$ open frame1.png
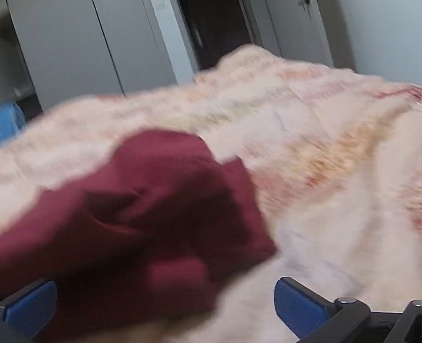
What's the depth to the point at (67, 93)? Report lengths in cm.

297.9 centimeters.

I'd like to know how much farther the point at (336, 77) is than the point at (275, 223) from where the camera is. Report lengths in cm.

38.6 centimeters.

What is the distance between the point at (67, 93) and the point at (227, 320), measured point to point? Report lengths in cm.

319.6 centimeters.

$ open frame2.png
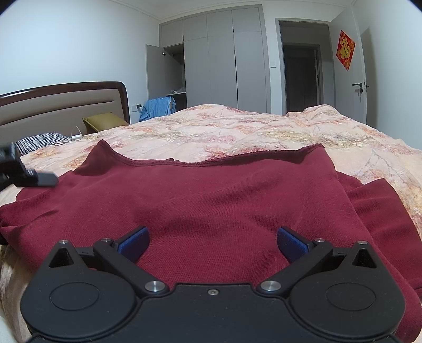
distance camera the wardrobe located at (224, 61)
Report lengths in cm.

257.3 centimeters.

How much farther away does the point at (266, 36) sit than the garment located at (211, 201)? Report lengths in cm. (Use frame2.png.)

204.5 centimeters.

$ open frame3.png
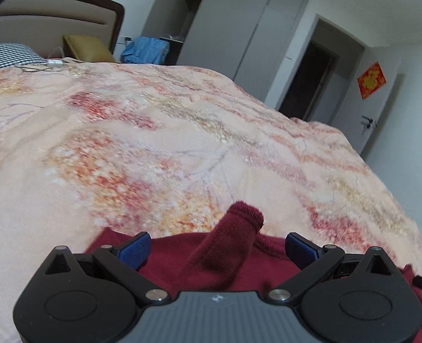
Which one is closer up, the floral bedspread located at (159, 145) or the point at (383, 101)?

The floral bedspread located at (159, 145).

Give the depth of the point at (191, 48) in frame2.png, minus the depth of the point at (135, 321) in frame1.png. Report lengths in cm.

245.1 centimeters.

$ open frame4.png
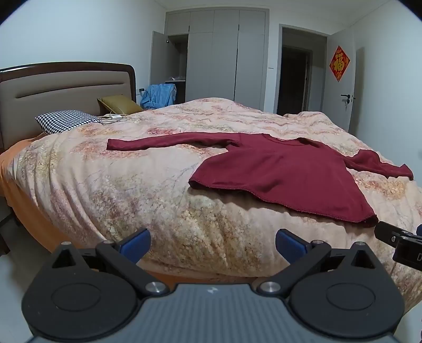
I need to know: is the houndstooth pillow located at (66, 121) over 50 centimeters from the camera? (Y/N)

Y.

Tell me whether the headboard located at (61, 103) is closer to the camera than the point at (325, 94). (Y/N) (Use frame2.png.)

Y.

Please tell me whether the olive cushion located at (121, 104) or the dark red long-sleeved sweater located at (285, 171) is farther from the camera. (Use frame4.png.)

The olive cushion.

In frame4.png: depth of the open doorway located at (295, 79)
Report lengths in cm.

384.0 centimeters.

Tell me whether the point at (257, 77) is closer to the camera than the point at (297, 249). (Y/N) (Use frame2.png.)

N.

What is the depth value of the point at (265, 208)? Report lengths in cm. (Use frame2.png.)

17.4 centimeters.

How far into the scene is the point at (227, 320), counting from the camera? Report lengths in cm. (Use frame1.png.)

19.8 centimeters.

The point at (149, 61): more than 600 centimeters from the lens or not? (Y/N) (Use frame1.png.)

N.

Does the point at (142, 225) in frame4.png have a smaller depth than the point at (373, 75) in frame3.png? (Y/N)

Y.

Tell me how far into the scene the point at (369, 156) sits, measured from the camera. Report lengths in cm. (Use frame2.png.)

31.1 centimeters.

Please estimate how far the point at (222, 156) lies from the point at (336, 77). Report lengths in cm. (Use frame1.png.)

37.2 centimeters.

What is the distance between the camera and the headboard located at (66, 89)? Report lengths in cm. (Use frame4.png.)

114.7 centimeters.

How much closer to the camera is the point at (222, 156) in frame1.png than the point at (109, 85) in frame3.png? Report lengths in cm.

8.6 centimeters.

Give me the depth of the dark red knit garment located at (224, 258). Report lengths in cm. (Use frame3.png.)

12.3 centimeters.

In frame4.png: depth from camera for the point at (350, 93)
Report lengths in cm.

184.2 centimeters.

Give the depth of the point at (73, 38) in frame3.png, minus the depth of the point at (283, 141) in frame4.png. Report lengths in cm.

30.1 centimeters.

